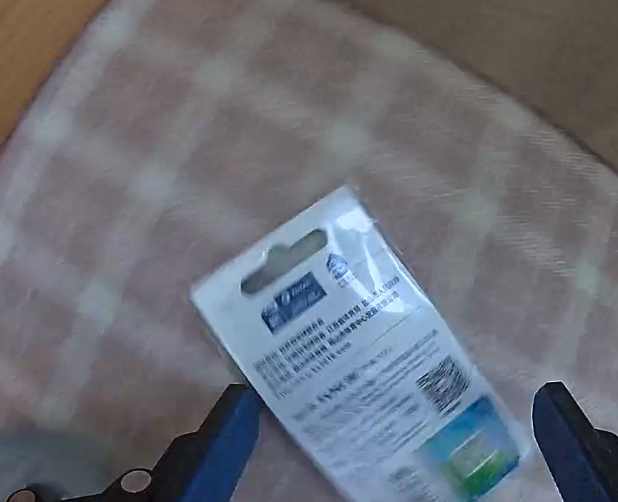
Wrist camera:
Find the depth of pixel column 587, row 198. (in cm) Reply in plain English.
About 16.7 centimeters.
Find the depth of pixel column 319, row 18. (in cm) Reply in plain English.
The camera is 17.5 centimeters from pixel column 319, row 18.
How far away from the viewer does pixel column 536, row 117 sit? (in cm) Reply in plain English.
17.2 centimeters from the camera.
Who's closer to the camera, pixel column 162, row 389 or pixel column 212, row 90? Reply in plain English.
Pixel column 162, row 389.
what is distance of pixel column 367, row 176 to the camera
(in cm) Reply in plain English.
It's about 16.2 centimeters away.
What's the camera's distance to pixel column 177, row 322? (in cm) Reply in plain English.
Around 14.7 centimeters.
